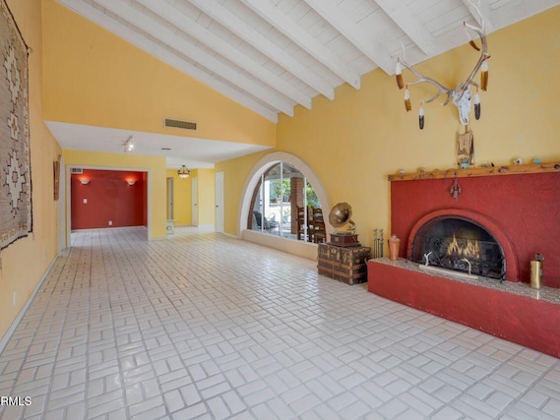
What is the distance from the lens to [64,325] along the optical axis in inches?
115

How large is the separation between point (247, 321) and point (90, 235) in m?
8.96

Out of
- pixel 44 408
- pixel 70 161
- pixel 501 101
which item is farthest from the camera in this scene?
pixel 70 161

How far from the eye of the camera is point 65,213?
288 inches

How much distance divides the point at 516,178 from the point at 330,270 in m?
2.62

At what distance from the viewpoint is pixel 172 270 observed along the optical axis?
16.6ft

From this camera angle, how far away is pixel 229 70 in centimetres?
530

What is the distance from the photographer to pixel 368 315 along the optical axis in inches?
126

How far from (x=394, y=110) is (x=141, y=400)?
4.34 m

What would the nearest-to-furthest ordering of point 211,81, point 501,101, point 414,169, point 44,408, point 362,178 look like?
point 44,408
point 501,101
point 414,169
point 362,178
point 211,81

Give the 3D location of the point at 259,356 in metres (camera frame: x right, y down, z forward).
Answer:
(-0.17, 1.19, 2.37)

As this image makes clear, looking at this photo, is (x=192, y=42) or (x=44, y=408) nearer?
(x=44, y=408)

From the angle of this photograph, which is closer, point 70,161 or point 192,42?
point 192,42

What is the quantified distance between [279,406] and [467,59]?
3.99 m

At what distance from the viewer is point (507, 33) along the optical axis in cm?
308

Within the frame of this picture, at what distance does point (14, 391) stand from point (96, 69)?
4689mm

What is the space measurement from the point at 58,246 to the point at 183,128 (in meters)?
3.84

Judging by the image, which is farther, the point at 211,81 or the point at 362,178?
the point at 211,81

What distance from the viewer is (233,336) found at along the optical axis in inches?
106

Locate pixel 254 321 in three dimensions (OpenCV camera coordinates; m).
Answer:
(-0.27, 1.16, 3.05)

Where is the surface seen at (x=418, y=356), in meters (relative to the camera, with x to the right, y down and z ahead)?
(1.12, 1.19, 2.37)

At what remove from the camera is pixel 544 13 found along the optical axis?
2.83 meters

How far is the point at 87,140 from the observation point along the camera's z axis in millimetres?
5920
